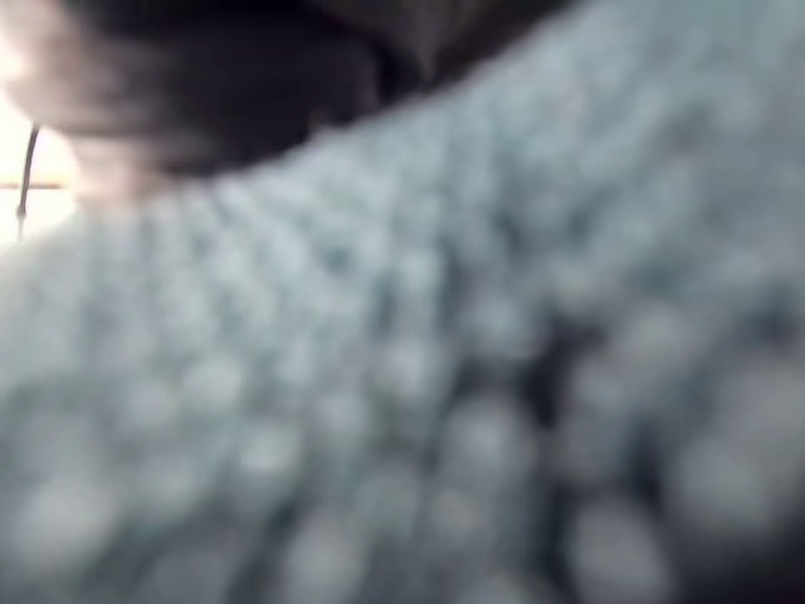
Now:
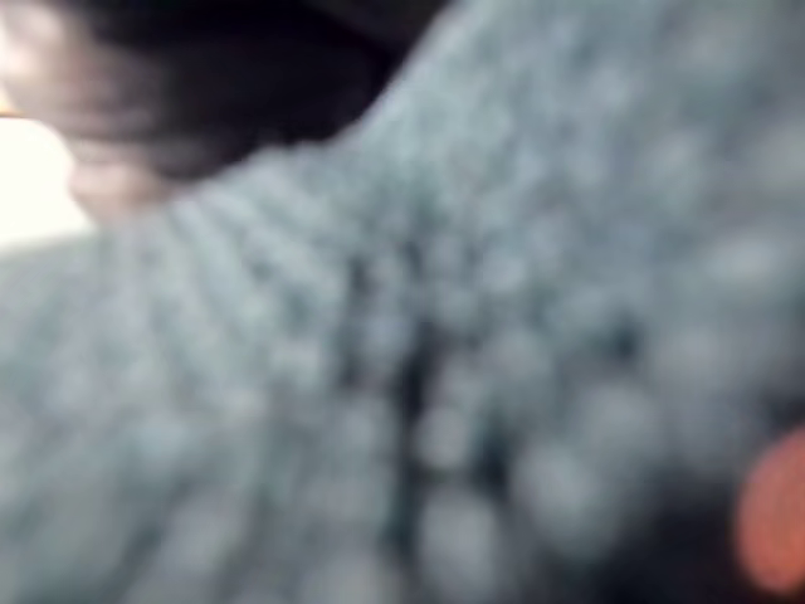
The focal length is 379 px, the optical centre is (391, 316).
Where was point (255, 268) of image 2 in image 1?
moved
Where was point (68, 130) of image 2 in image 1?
on the gripper
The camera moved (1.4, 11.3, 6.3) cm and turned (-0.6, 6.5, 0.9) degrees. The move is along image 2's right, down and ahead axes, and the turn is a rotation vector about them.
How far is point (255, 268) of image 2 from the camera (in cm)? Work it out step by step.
In image 1: it moved, so can't triangulate
Estimated depth ≈ 2.1 cm
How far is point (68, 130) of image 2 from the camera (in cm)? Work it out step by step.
In image 1: it moves with the camera, so can't triangulate
Estimated depth ≈ 6.2 cm
